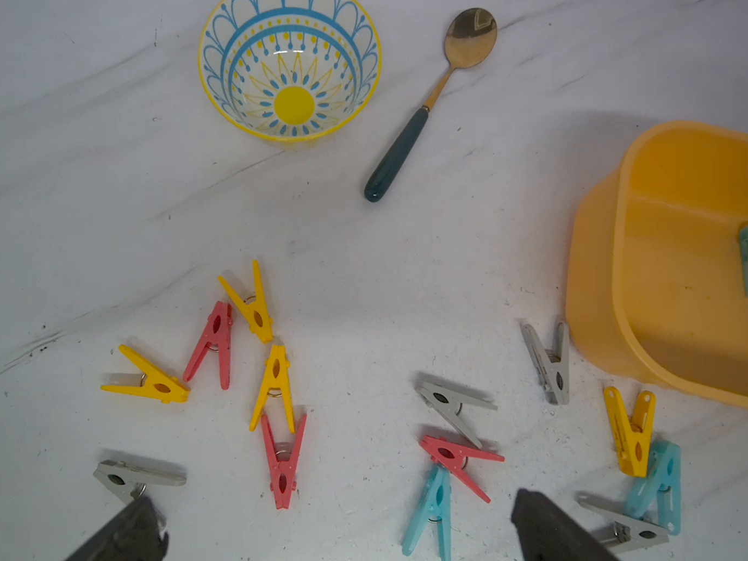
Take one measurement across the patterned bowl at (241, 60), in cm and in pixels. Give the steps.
Real span ≈ 12.1 cm
Edge pixels: (198, 59), (382, 59)
Span in pixels = 382 - 198 = 184 px
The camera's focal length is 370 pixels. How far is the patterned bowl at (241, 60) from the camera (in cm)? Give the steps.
Depth = focal length * real span / span in pixels = 370 * 12.1 / 184 = 24.3 cm
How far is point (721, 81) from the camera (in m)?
0.32
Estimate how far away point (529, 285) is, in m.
0.28
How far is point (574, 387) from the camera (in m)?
0.27
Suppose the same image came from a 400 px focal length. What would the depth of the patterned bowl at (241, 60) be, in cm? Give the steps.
Depth = focal length * real span / span in pixels = 400 * 12.1 / 184 = 26.3 cm
